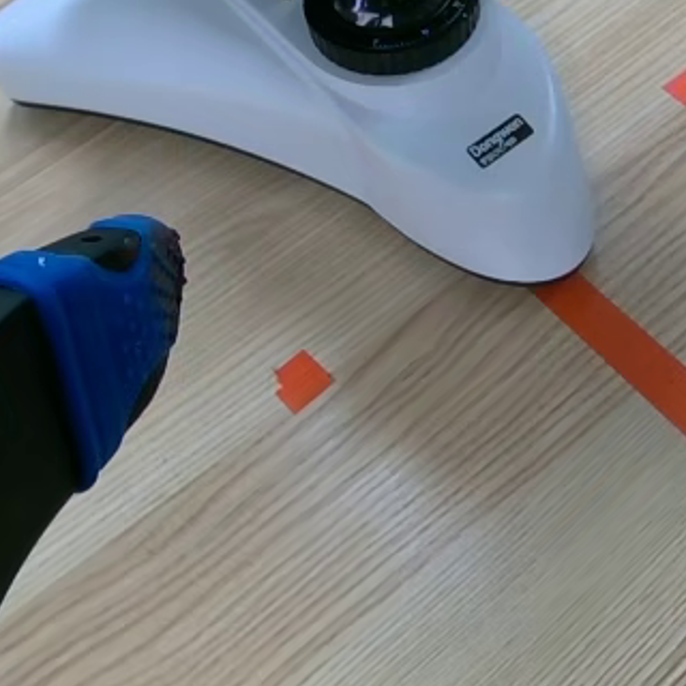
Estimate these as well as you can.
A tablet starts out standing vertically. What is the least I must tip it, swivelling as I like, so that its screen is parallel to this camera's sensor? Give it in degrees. 61 deg.
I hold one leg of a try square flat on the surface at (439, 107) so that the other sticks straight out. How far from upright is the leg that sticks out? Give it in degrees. 36 deg.
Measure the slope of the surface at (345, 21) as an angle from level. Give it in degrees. 13 deg.
